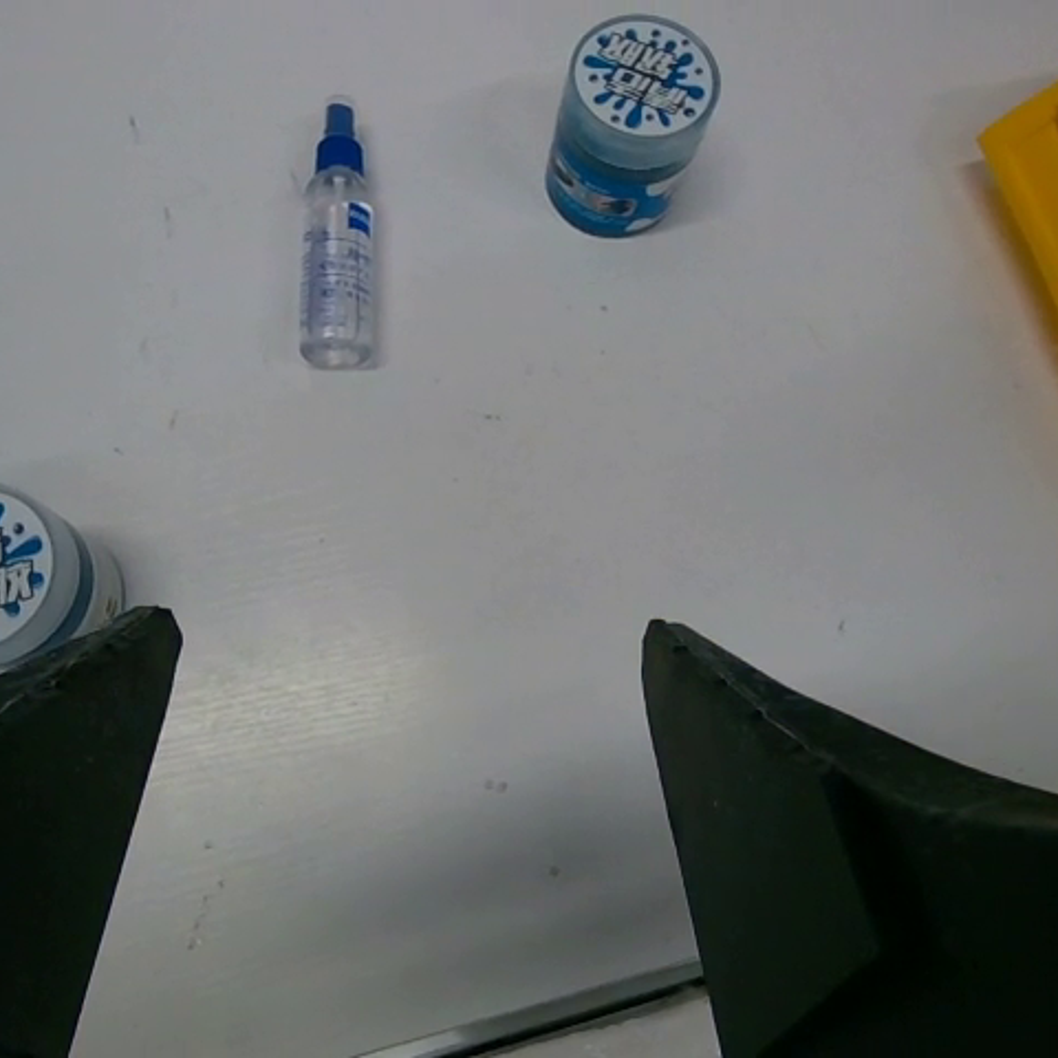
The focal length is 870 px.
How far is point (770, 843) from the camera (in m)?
0.09
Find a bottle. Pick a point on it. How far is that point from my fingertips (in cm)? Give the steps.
Where the fingertips would meet: at (403, 634), depth ~ 14.9 cm
Bottle: at (338, 265), depth ~ 37.6 cm
Forward = object depth - fingertip depth = 37.6 - 14.9 = 22.7 cm
Right of the fingertips ~ -3.8 cm
Down from the fingertips ~ -13.5 cm
Straight-line distance = sqrt(forward**2 + right**2 + down**2) = sqrt(22.7**2 + (-3.8)**2 + (-13.5)**2) = 26.7 cm
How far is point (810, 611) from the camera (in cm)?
37.5
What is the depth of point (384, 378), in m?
0.40
